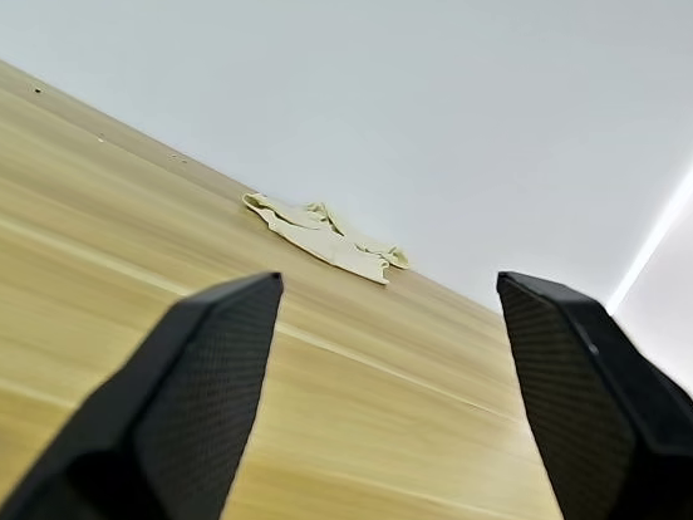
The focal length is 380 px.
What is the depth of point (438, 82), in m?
0.583
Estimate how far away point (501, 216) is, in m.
0.683
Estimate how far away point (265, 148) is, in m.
0.565
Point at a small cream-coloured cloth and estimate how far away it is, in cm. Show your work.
Position in the image: (313, 226)
Edge pixels: (255, 193), (386, 268)
Apparent size = √((386 - 255)² + (268 - 193)²) = 151 px
Actual size ≈ 23.3 cm
Depth = focal length · actual size / apparent size = 380 · 23.3 / 151 = 58.6 cm
